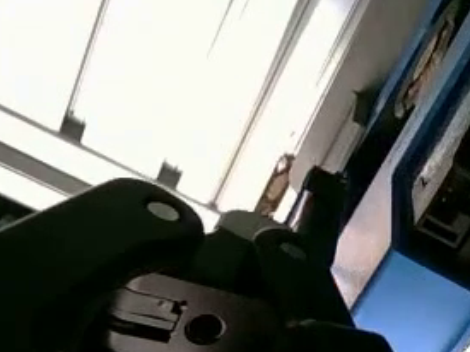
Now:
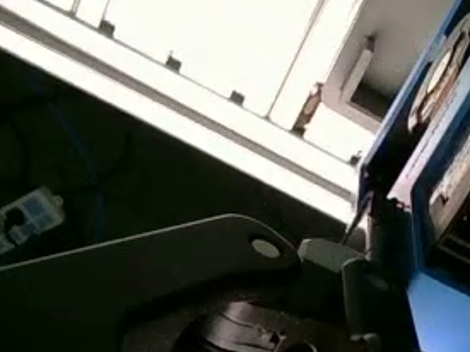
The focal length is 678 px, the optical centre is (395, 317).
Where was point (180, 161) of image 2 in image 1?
hidden
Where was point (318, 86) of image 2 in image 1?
[287, 159]
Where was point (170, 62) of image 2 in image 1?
[67, 128]
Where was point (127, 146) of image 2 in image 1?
hidden
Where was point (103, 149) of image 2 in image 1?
hidden
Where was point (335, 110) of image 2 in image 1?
hidden
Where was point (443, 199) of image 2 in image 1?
moved
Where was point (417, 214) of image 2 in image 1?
moved
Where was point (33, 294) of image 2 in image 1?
on the gripper
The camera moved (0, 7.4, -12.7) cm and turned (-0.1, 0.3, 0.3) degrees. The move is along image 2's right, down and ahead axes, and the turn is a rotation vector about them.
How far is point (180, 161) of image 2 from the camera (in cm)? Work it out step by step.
Match in image 1: hidden, so can't triangulate
Estimated depth ~ 126.5 cm
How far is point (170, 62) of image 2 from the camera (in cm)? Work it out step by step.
Match in image 1: (67, 128)
Lens distortion: small
With the camera's turn undone = (67, 128) rotated by (0.1, -0.3, -0.3) degrees = (61, 128)
Disparity in x = 61 - 170 = -109 px
Pixels from centre = 61 - 395 = -334 px
Depth = (focal length * move right - pixels from centre * move ahead) / disparity = (678 * 0 - (-334) * (-12.7)) / (-109) = (0 - 4241.8) / (-109) = -4241.8 / (-109) = 38.9 cm
